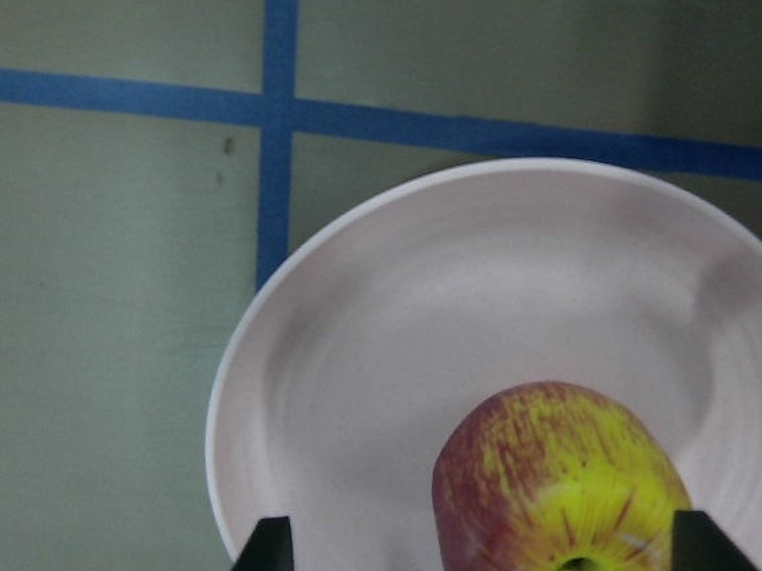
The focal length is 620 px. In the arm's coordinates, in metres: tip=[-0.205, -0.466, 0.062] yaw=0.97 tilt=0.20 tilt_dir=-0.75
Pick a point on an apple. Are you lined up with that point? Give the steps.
Apple: at (567, 504)
Going straight down, the gripper lands at: (476, 529)
Error right in the image ≈ 0.021 m
Error up in the image ≈ 0.013 m
Image right, in the arm's axes = (cos(yaw), sin(yaw)) = (cos(0.97), sin(0.97)) = (0.565, 0.825)
Image up, in the arm's axes = (-sin(yaw), cos(yaw)) = (-0.825, 0.565)
Move = error right * image right + error up * image up = 0.021 * (0.565, 0.825) + 0.013 * (-0.825, 0.565) = (0.001, 0.025) m
Goal = tip + move = (-0.205, -0.466) + (0.001, 0.025) = (-0.204, -0.441) m
Length of the move = sqrt(0.001^2 + 0.025^2) = 0.025 m
Lined up (within 0.02 m)? 0.025 >= 0.02, so no
